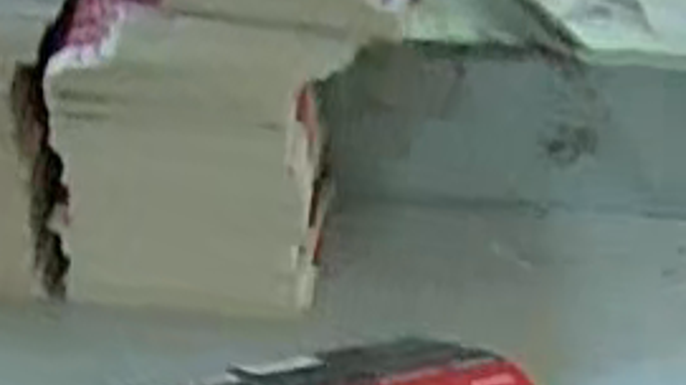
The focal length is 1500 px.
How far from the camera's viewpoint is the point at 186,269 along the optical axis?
2.149 feet

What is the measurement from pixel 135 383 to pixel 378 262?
0.753 ft

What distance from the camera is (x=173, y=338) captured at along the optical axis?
647mm

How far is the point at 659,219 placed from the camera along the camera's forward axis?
76.3cm

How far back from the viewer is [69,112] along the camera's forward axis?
63.7 centimetres

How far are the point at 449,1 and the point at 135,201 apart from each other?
228mm

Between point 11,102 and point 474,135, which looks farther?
point 474,135

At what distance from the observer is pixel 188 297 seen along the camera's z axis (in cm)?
65.6

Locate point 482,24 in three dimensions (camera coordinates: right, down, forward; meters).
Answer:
(0.075, -0.090, 0.807)

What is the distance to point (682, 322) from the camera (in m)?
0.690

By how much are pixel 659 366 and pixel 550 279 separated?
0.087 m

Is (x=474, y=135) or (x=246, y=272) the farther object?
(x=474, y=135)

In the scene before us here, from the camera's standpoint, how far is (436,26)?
837 mm

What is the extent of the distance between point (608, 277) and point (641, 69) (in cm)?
11.2

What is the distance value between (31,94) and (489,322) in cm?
24.5

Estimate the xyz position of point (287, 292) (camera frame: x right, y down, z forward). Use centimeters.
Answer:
(-2.4, 4.4, 66.3)

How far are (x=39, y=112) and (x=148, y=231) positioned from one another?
0.070 meters

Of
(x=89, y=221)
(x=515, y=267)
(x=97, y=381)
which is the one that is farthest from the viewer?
(x=515, y=267)

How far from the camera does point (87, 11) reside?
2.148 ft

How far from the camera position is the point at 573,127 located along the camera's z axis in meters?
0.763

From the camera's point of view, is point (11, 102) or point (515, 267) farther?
point (515, 267)

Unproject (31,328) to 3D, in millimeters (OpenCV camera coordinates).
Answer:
(-134, 59, 653)

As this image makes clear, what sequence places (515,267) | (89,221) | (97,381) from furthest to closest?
(515,267)
(89,221)
(97,381)
